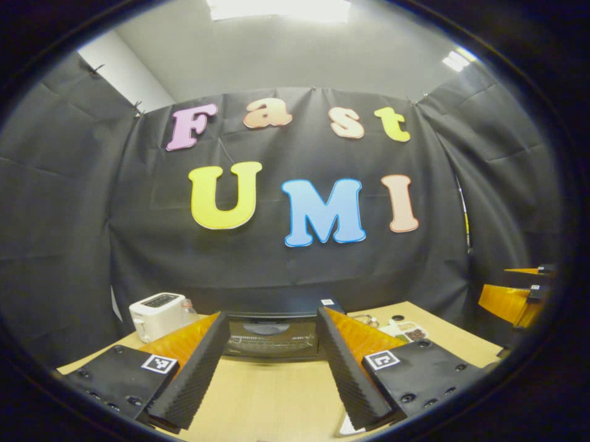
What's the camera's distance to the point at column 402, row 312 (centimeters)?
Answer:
67.1 cm.
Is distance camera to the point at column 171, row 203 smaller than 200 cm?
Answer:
yes
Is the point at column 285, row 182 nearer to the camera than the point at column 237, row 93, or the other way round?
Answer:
The point at column 285, row 182 is closer to the camera.
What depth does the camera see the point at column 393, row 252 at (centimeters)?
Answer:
Roughly 87.4 cm from the viewpoint.
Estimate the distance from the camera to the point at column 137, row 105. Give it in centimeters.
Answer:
The camera is 95.5 cm from the point at column 137, row 105.
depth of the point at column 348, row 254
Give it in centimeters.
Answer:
86.1 cm, roughly.
